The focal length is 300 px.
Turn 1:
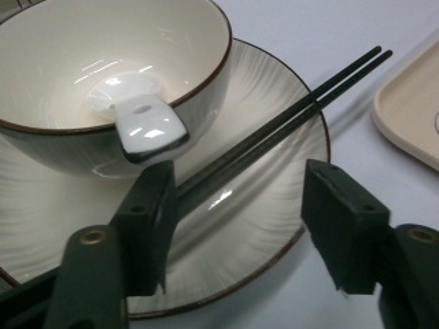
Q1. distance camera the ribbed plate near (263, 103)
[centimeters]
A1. About 19 cm.

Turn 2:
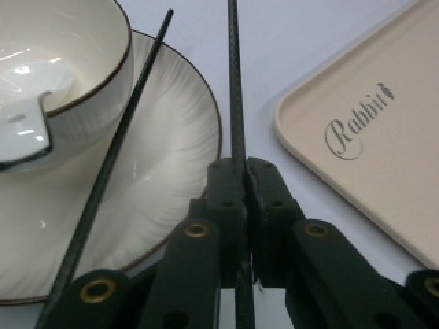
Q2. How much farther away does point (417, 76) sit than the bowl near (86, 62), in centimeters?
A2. About 11 cm.

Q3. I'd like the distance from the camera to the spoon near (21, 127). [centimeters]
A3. About 9 cm.

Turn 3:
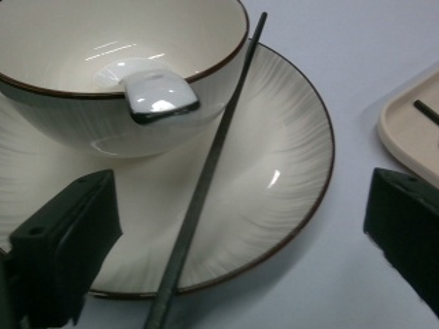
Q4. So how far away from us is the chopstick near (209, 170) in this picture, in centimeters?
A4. About 16 cm.

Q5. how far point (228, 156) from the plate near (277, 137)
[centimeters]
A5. About 3 cm.

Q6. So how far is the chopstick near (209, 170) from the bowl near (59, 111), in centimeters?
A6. About 8 cm.

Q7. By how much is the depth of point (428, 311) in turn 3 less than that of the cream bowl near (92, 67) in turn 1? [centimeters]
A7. 4 cm.

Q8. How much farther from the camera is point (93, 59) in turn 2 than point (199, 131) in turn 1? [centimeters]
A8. 4 cm.

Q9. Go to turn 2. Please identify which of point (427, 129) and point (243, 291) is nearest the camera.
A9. Point (243, 291).

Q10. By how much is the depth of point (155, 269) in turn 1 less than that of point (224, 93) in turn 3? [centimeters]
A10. 6 cm.

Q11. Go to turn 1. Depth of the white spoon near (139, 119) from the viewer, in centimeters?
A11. About 8 cm.

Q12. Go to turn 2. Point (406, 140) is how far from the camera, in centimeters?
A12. About 23 cm.

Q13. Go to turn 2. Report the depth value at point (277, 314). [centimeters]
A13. About 15 cm.

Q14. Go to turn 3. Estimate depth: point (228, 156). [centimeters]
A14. About 17 cm.

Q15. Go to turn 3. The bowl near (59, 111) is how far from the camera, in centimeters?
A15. About 10 cm.

